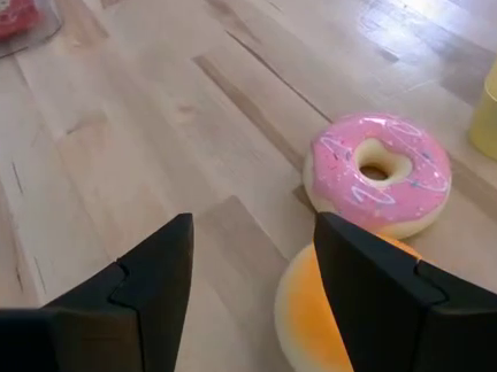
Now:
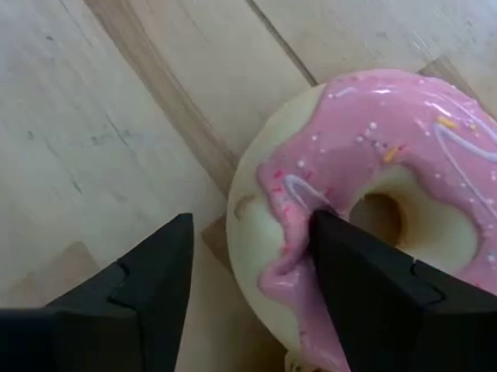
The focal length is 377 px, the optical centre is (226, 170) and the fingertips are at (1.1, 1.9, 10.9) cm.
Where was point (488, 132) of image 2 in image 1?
[410, 127]
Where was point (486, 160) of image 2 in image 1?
[410, 135]
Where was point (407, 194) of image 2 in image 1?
[382, 156]
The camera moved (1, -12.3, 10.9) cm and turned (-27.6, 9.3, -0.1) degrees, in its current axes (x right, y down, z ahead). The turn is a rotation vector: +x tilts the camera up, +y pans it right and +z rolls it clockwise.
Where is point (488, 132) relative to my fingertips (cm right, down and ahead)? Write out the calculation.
In image 1: (410, 127)
Lens distortion: small
Without the rotation = (410, 127) rotated by (27.6, -9.3, 0.1) degrees = (365, -74)
Shift in y = -74 - 132 = -206 px
Pixels from centre = -74 - 170 = -244 px
Depth = (focal length * move down - pixels from centre * move ahead) / shift = (377 * (-12.3) - (-244) * 10.9) / (-206) = (-4637.1 - (-2659.6)) / (-206) = -1977.5 / (-206) = 9.6 cm
Right of the camera = (x - centre x) * depth / focal length = (488 - 226) * 9.6 / 377 = 6.7 cm
Down from the camera = (y - centre y) * depth / focal length = (132 - 170) * 9.6 / 377 = -1.0 cm
Offset = (right, down, depth) - fingertips = (6.7, -1.0, 9.6) - (1.1, 1.9, 10.9) = (5.6, -2.9, -1.3) cm
Between the fingers? no
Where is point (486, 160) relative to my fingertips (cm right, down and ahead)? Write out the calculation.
In image 1: (410, 135)
Lens distortion: small
Without the rotation = (410, 135) rotated by (27.6, -9.3, 0.1) degrees = (363, -63)
Shift in y = -63 - 160 = -223 px
Pixels from centre = -63 - 170 = -233 px
Depth = (focal length * move down - pixels from centre * move ahead) / shift = (377 * (-12.3) - (-233) * 10.9) / (-223) = (-4637.1 - (-2539.7)) / (-223) = -2097.4 / (-223) = 9.4 cm
Right of the camera = (x - centre x) * depth / focal length = (486 - 226) * 9.4 / 377 = 6.5 cm
Down from the camera = (y - centre y) * depth / focal length = (160 - 170) * 9.4 / 377 = -0.2 cm
Offset = (right, down, depth) - fingertips = (6.5, -0.2, 9.4) - (1.1, 1.9, 10.9) = (5.4, -2.1, -1.5) cm
Between the fingers? no
